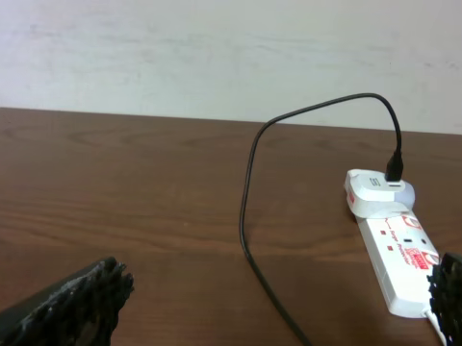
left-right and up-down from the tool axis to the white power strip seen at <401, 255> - right 12.2cm, down 12.6cm
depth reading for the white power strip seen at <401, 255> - 29.8cm
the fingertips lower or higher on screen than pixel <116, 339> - higher
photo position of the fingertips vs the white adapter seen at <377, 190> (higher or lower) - lower
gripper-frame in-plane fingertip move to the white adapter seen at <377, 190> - right 11.1cm, down 8.8cm
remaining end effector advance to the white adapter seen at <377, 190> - 22.6cm
